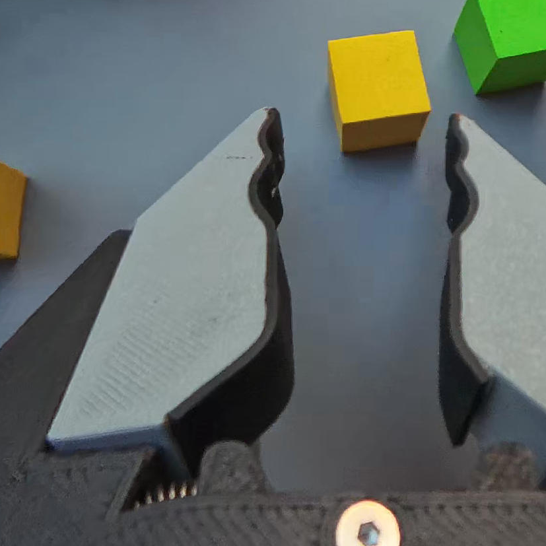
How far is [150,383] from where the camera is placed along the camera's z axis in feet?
0.246

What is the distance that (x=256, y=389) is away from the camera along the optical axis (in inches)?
2.99

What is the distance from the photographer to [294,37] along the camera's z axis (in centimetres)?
16.5

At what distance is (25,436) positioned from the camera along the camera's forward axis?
0.072 m

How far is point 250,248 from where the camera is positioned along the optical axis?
0.092 m

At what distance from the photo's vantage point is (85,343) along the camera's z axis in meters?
0.081

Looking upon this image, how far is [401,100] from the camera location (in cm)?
13.3

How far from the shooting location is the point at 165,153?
0.167 m
